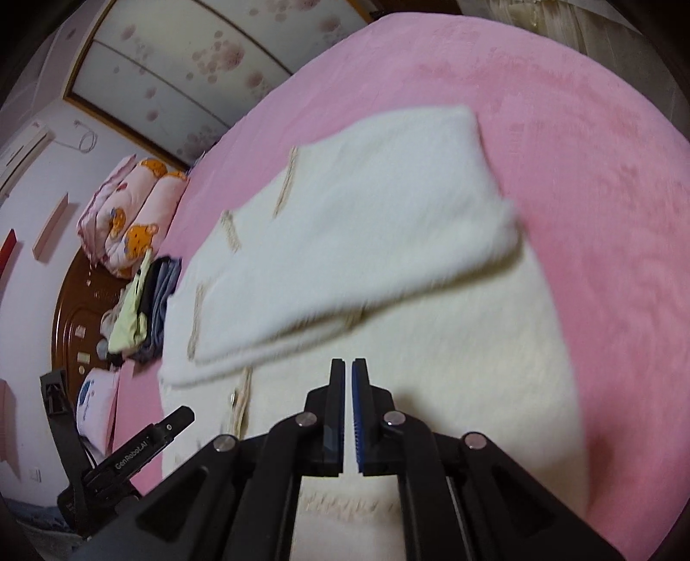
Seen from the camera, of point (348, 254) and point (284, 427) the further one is point (348, 254).
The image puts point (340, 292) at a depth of 6.7 in.
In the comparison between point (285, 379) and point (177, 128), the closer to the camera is point (285, 379).
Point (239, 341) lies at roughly 9.1 in from the camera.
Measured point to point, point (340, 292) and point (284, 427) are 4.3 in apart.
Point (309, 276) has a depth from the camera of 7.7 in.
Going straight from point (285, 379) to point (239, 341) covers 2.6 in.
